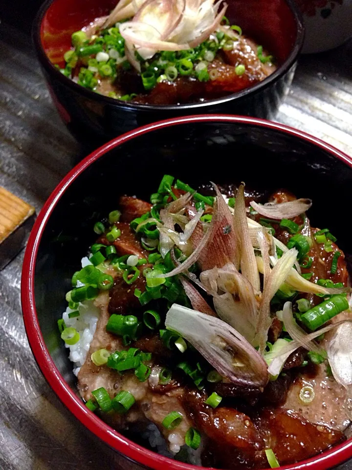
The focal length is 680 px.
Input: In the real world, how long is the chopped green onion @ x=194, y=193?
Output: about 0.6 in
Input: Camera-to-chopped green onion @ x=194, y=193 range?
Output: about 10.1 in
